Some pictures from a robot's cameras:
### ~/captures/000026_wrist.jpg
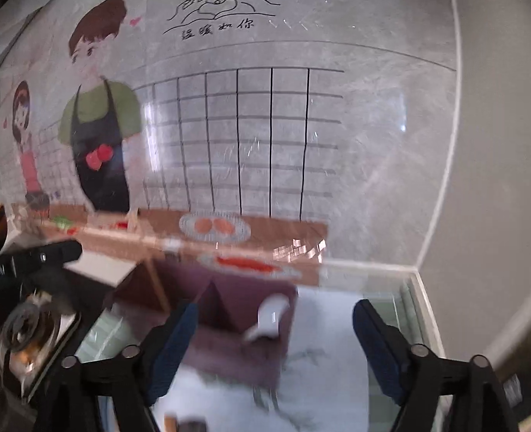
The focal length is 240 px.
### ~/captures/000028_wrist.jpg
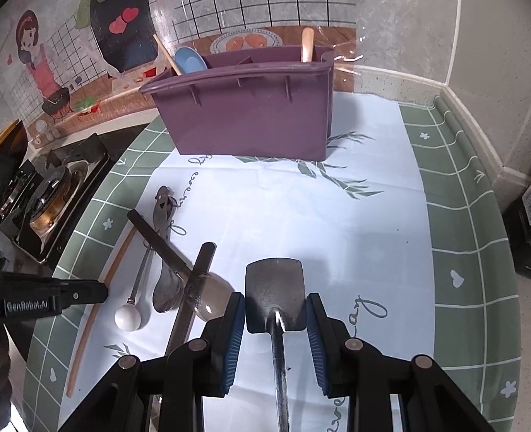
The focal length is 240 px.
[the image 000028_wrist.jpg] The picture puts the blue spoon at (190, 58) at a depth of 23.4 cm.
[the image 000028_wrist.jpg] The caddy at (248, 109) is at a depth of 20.6 cm.
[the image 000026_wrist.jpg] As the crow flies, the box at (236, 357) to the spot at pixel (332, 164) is 23.0 cm.
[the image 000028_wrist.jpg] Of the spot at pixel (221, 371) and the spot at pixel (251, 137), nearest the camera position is the spot at pixel (221, 371).
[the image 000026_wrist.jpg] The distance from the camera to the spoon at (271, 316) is 22.2 cm.
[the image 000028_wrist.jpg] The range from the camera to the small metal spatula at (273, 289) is 12.2 cm.
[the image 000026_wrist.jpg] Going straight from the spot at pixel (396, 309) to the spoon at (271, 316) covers 20.0 cm.
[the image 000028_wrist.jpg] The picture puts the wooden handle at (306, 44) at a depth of 19.4 cm.
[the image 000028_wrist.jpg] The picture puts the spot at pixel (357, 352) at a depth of 6.8 cm.
